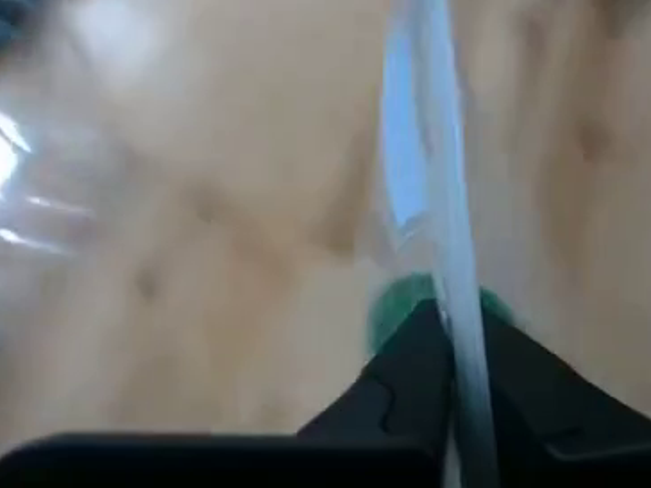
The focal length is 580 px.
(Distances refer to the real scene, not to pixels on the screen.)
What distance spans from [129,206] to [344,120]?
0.128 meters

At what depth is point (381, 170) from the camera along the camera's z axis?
0.313m

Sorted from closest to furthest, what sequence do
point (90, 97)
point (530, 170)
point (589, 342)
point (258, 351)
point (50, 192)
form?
point (589, 342), point (258, 351), point (530, 170), point (50, 192), point (90, 97)

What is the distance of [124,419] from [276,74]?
215 millimetres

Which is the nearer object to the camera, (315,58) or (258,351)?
(258,351)

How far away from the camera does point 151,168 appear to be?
339 millimetres

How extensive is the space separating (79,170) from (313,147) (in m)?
0.135

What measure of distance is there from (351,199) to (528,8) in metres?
0.186

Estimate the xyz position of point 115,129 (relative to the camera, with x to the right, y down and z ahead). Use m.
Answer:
(-0.125, -0.069, 0.360)

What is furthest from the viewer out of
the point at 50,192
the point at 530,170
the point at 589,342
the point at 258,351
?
the point at 50,192

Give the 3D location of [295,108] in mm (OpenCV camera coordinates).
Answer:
(-17, -81, 347)

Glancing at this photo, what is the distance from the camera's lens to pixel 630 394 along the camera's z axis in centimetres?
23.1

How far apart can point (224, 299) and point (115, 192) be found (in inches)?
3.89

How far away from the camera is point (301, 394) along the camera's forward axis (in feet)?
0.840

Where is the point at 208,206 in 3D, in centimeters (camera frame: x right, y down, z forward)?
(-6.2, -2.0, 31.8)

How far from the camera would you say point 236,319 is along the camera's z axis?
280 mm

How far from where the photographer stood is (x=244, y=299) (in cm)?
28.5

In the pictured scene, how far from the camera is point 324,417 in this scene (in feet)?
0.212

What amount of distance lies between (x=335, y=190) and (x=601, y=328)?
0.148 metres

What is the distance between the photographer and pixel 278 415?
0.831 feet

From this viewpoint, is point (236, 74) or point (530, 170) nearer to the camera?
point (530, 170)

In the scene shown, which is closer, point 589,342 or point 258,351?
point 589,342

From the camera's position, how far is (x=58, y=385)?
0.914 ft
